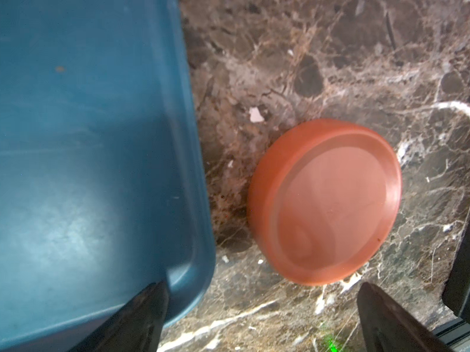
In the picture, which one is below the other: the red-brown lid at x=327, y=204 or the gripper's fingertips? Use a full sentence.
In the picture, the gripper's fingertips are below the red-brown lid at x=327, y=204.
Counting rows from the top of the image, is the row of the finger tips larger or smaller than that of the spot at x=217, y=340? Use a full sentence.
The row number is smaller for the finger tips.
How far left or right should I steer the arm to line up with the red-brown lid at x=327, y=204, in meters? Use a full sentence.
The left/right displacement of the red-brown lid at x=327, y=204 relative to the tool tip is 0.031 meters right.
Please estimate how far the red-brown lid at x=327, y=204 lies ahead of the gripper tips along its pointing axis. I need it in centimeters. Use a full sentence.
Ignoring sideways offset, the red-brown lid at x=327, y=204 is ahead of the fingertips along the approach axis by 1.7 centimeters.
